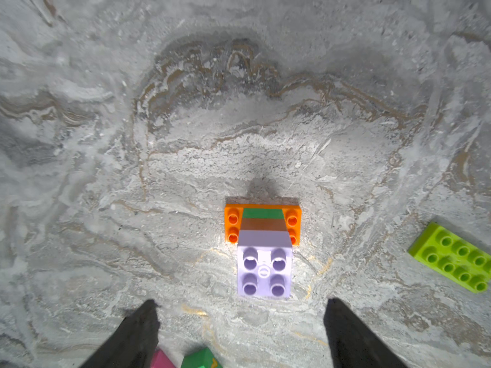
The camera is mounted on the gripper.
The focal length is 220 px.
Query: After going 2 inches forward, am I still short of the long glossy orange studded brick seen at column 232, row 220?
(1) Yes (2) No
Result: (1) Yes
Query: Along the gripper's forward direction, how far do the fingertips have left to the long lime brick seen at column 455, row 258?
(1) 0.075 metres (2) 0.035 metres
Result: (1) 0.075 metres
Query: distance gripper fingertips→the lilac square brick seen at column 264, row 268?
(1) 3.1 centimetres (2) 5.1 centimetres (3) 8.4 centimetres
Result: (1) 3.1 centimetres
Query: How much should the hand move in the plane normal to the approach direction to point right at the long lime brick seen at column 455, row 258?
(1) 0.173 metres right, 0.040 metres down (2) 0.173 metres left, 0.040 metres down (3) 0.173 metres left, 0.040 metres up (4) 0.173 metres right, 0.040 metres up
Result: (1) 0.173 metres right, 0.040 metres down
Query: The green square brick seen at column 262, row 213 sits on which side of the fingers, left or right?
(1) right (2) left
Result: (1) right
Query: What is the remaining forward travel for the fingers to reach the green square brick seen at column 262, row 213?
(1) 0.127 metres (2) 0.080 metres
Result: (2) 0.080 metres
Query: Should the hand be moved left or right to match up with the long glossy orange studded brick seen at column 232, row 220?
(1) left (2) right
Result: (1) left
